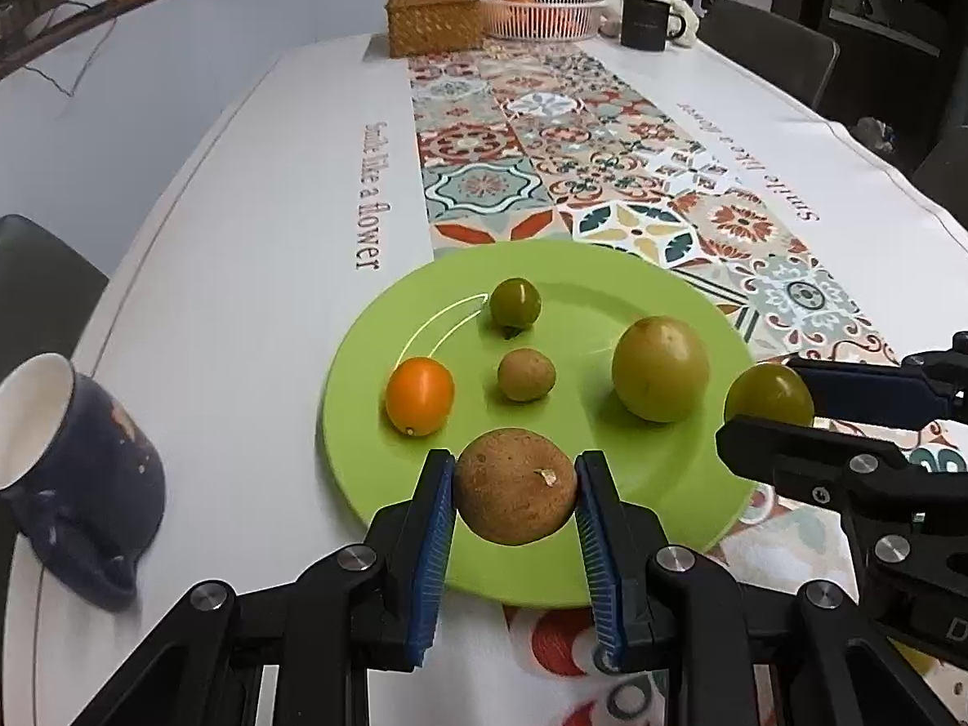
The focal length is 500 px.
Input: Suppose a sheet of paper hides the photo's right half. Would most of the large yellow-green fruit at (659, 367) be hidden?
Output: yes
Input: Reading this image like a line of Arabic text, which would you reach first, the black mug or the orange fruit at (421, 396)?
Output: the black mug
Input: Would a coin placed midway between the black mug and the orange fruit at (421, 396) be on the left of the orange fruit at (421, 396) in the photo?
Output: no
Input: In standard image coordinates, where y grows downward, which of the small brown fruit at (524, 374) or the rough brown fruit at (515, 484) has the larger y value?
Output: the rough brown fruit
